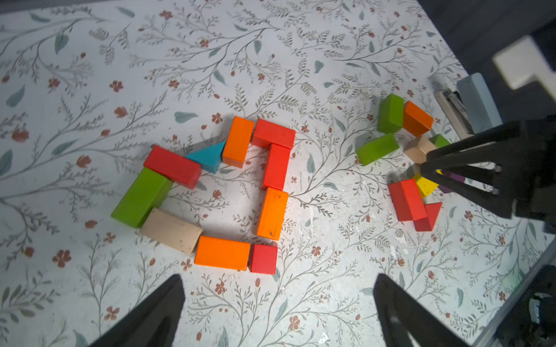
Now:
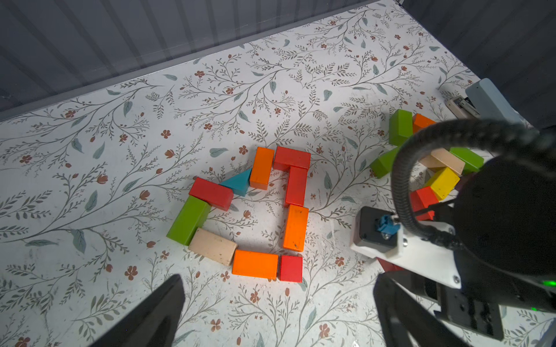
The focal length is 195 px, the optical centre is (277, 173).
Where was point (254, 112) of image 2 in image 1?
[232, 74]
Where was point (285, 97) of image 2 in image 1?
[271, 61]
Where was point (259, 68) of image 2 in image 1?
[242, 21]
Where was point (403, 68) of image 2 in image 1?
[399, 51]
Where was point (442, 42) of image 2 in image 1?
[439, 29]
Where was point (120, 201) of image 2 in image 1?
[48, 166]
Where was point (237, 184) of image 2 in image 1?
[207, 159]
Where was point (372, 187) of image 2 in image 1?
[356, 174]
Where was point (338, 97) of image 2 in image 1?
[330, 72]
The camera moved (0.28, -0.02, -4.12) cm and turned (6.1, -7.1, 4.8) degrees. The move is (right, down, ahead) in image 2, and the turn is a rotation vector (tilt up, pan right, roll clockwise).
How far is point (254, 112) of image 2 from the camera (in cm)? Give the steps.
Same point in image 1: (232, 74)
Lens distortion: small, but non-square pixels can throw off triangulation
Depth by eye ≈ 38.6 cm
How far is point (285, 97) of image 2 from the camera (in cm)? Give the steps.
Same point in image 1: (271, 61)
Lens distortion: small, but non-square pixels can throw off triangulation
Depth by eye ≈ 40.7 cm
